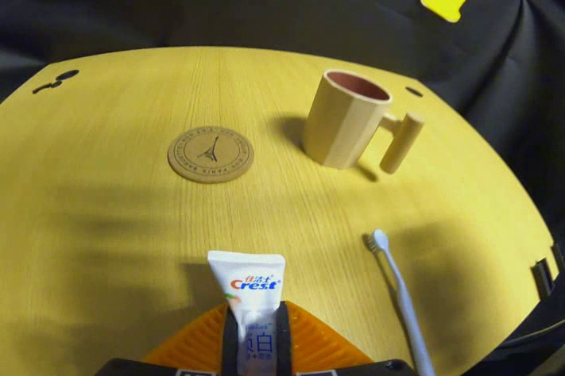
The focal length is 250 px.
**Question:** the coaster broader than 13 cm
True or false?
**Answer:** False

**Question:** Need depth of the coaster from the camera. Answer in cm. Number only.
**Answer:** 26.4

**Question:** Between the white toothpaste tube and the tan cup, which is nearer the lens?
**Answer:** white toothpaste tube

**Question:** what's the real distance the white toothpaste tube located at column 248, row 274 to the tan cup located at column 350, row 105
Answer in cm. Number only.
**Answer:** 18.6

